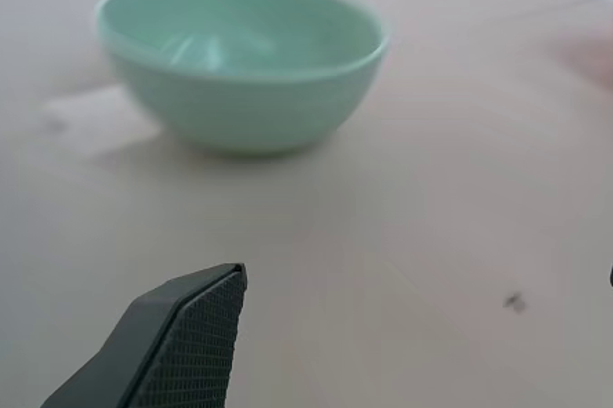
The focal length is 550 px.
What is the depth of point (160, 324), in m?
0.072
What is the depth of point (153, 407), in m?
0.064
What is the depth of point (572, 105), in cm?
38.1
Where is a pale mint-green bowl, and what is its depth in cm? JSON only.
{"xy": [280, 57], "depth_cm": 32.8}
